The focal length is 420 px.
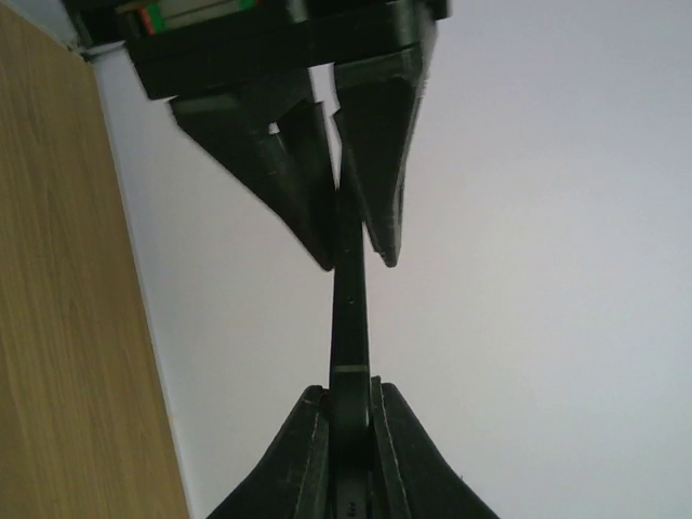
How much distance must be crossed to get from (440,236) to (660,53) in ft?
1.193

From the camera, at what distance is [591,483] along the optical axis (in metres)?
0.523

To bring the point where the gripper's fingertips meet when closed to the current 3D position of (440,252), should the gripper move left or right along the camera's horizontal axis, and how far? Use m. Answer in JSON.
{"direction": "right", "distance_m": 0.122}

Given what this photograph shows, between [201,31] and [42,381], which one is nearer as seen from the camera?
[201,31]

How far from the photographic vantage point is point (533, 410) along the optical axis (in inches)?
21.03

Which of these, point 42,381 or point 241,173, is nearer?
point 241,173

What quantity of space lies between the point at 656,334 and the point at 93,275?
2.248 feet

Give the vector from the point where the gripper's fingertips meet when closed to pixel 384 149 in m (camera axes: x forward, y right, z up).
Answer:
(0.012, 0.009, 0.061)

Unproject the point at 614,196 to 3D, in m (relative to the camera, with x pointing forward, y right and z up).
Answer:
(0.534, 0.340, 0.083)

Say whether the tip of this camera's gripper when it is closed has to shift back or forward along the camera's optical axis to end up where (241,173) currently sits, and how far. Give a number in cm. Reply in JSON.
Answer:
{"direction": "forward", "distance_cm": 2.5}

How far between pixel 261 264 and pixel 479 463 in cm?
39.0

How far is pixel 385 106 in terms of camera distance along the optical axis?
9.7cm

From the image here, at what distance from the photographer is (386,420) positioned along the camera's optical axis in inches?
2.85

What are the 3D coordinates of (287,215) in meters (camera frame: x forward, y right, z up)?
(0.133, -0.019, 0.014)

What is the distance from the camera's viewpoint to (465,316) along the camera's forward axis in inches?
21.64

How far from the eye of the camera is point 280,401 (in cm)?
57.7

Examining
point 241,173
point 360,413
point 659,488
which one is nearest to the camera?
point 360,413

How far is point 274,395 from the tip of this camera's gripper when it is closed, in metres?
0.516

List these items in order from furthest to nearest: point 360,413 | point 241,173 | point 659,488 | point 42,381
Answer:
point 659,488 → point 42,381 → point 241,173 → point 360,413

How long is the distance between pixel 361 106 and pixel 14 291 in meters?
0.423

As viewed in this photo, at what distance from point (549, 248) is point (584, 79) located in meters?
0.225

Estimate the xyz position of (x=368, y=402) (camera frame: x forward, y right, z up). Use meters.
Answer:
(0.078, 0.004, -0.026)

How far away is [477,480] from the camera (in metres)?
0.539

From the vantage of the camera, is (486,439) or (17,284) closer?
(17,284)

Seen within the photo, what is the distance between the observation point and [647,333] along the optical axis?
52.2 centimetres

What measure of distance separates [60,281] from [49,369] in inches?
3.64

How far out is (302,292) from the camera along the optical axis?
1.911ft
